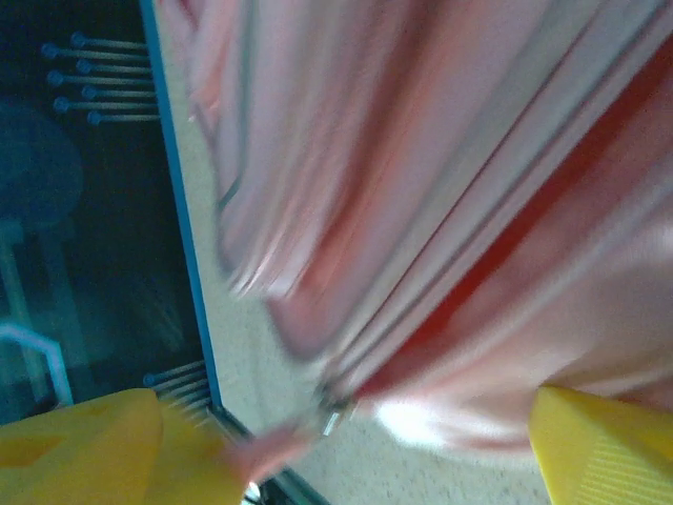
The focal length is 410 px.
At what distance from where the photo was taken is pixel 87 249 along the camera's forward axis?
630 mm

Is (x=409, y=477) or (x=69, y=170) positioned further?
(x=69, y=170)

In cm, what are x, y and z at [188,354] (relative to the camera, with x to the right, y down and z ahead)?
(-26.8, 17.5, 73.7)

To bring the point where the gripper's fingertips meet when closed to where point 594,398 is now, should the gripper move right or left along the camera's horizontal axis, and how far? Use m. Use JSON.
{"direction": "right", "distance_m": 0.050}

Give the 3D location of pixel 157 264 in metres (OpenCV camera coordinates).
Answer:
(-0.306, 0.013, 0.694)

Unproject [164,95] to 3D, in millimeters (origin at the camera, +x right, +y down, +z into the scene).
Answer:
(-275, -256, 647)

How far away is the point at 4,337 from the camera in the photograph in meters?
0.58

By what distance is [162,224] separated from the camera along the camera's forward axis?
2.276ft

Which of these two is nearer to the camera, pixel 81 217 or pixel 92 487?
pixel 92 487

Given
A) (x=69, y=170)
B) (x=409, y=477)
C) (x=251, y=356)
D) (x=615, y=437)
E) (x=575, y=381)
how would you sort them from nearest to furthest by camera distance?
(x=615, y=437)
(x=575, y=381)
(x=409, y=477)
(x=251, y=356)
(x=69, y=170)

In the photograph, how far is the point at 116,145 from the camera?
0.64 metres

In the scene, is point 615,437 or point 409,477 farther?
point 409,477

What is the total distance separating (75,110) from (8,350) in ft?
1.18

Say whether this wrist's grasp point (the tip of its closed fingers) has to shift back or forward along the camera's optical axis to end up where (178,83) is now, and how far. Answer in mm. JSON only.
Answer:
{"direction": "forward", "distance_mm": 458}

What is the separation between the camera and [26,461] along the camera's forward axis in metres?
0.07

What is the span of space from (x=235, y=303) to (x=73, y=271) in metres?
0.28

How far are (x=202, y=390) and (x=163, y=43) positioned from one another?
57.6cm

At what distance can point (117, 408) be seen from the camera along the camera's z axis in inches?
3.14

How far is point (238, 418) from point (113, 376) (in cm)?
22.3

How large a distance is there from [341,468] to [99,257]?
1.614ft

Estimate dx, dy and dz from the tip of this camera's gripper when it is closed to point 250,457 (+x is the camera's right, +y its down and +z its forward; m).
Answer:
(-0.024, 0.017, 0.012)

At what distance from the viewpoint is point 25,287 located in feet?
1.92

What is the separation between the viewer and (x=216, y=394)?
0.73m

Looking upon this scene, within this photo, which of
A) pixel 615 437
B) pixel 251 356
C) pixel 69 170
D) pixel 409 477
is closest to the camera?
pixel 615 437

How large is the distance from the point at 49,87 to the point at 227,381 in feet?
1.64

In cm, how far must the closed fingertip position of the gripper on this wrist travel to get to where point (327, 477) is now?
38.5

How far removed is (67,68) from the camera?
59.3 centimetres
